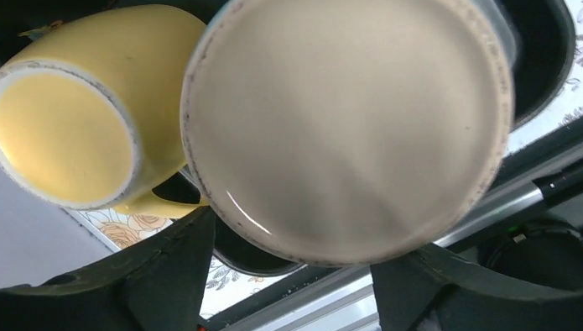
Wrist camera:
Query: how far away is the surface at (272,168) from the camera in this shot
Result: It's roughly 9.3 centimeters from the lens.
Query: how far is it the yellow mug located at (79,107) to the surface at (141,266)
Result: Roughly 6.4 centimeters.
Query: How much distance separates the camera from the yellow mug located at (79,107)?
Result: I'd estimate 11.7 centimeters.
